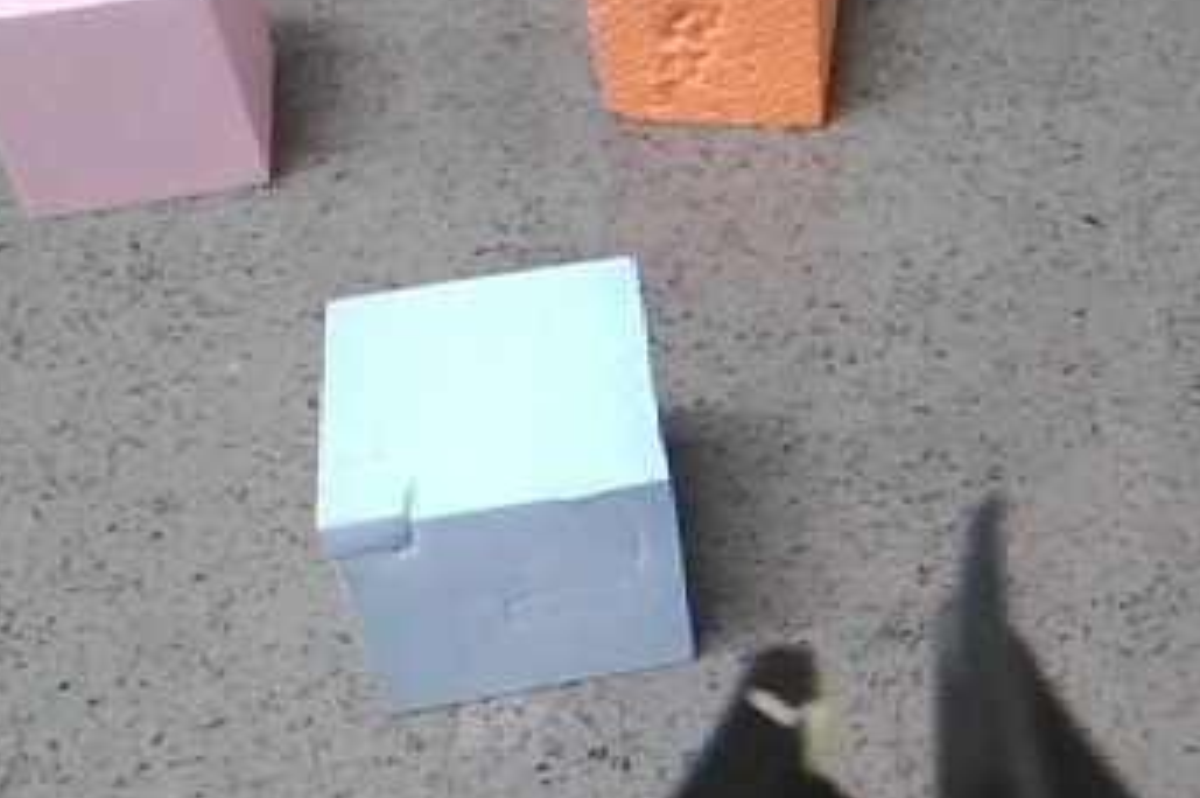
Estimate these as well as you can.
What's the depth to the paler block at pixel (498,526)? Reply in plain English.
Measured from the camera, the paler block at pixel (498,526) is 30.8cm away.
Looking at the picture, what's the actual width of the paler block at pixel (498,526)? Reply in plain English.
The paler block at pixel (498,526) measures 6.1cm across.
